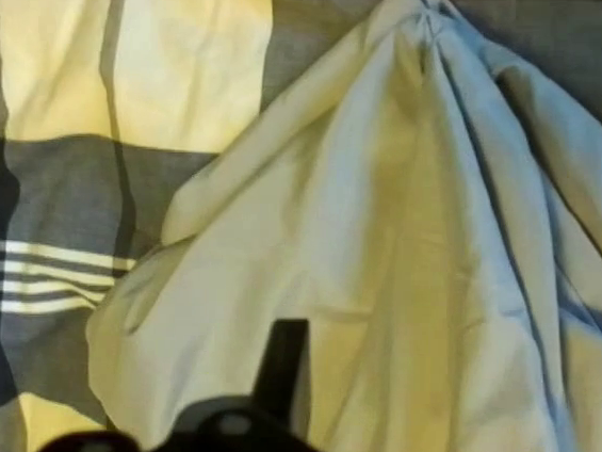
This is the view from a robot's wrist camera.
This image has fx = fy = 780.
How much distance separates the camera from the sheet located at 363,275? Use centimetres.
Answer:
The camera is 33.0 cm from the sheet located at 363,275.
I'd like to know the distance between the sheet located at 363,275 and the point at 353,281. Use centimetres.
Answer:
approx 0.6 cm
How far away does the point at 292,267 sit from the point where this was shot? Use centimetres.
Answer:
32.9 cm from the camera.
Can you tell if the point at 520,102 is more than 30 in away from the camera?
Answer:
Nope
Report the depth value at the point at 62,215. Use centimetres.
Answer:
Close to 42.0 cm.
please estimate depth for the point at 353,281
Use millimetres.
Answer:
332 mm.
